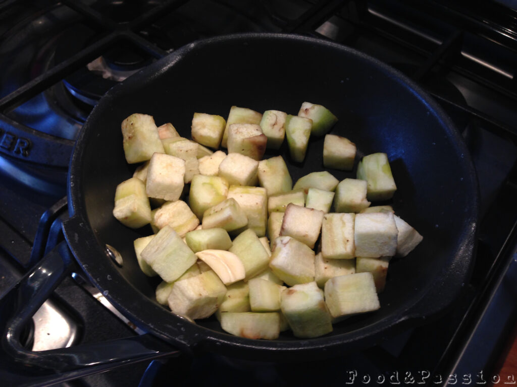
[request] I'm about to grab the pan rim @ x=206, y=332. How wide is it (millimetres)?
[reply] About 252 mm across.
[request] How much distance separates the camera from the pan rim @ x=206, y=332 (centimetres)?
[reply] Looks like 38.5 cm.
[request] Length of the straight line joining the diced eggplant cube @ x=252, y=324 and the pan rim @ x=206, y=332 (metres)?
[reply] Around 0.057 m.
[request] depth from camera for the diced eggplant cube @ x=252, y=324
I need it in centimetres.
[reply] It's roughly 43.6 cm from the lens.
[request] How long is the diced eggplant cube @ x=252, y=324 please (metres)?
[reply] My estimate is 0.039 m.
